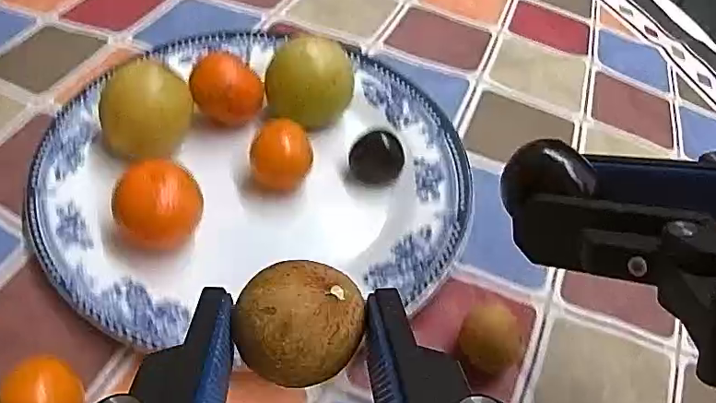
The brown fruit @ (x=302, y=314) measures 26 mm across.
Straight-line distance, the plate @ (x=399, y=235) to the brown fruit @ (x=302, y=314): 153 mm.
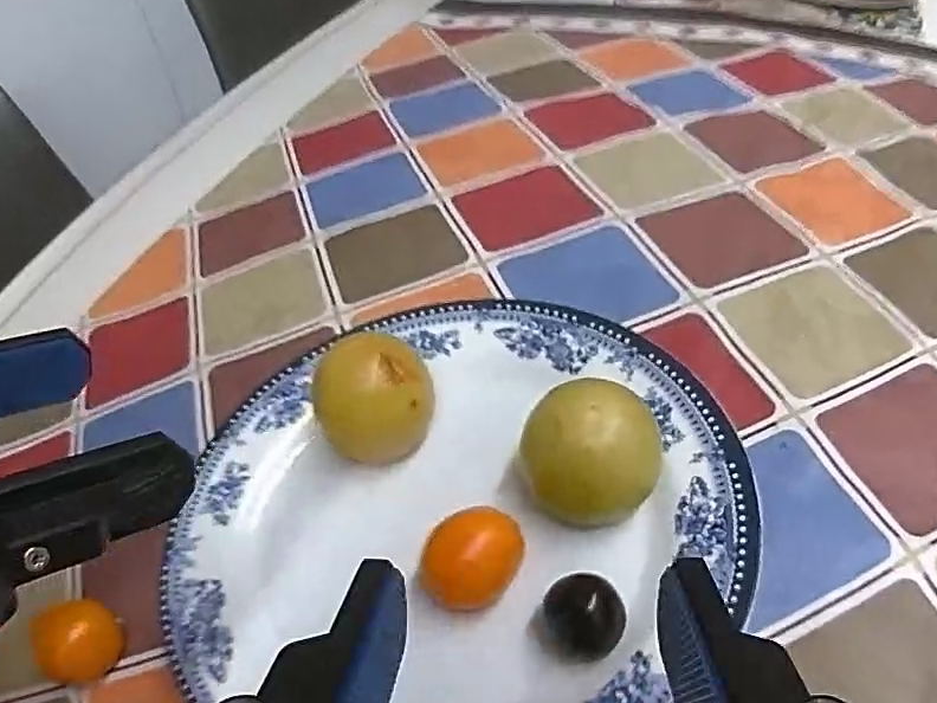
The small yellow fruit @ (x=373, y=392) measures 46 mm across.
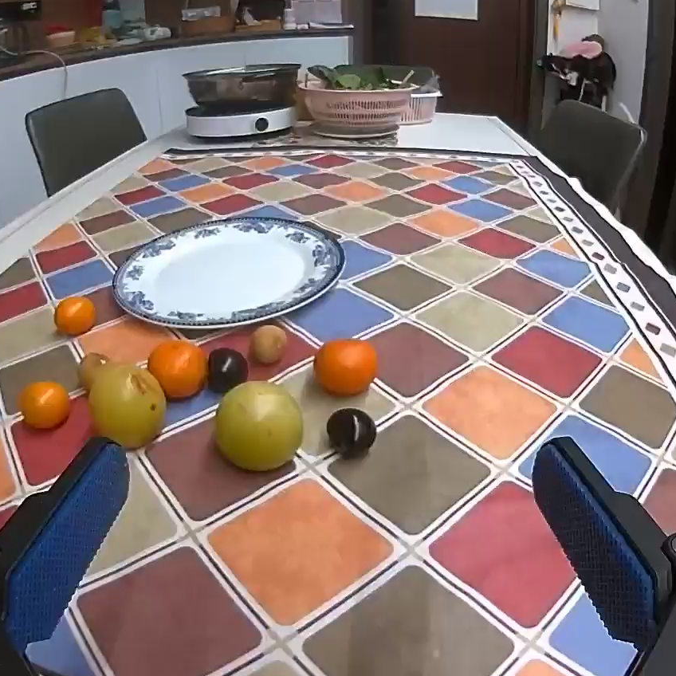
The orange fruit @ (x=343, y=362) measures 39 mm across.
